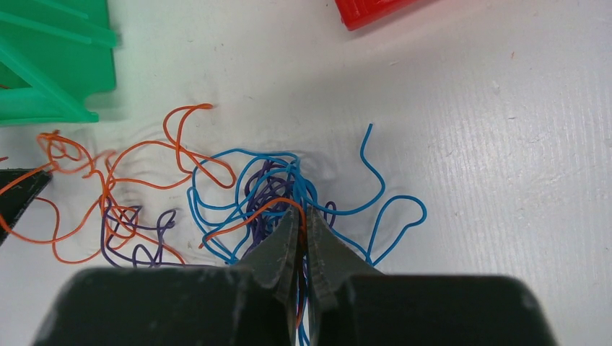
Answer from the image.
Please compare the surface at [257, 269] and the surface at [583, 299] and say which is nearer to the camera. The surface at [257, 269]
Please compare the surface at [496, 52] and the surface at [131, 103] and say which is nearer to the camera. The surface at [496, 52]
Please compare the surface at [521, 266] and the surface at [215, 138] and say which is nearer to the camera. The surface at [521, 266]
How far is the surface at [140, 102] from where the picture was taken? About 221 mm
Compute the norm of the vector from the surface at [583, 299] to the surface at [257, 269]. About 177 mm
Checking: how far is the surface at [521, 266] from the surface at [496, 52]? About 112 mm
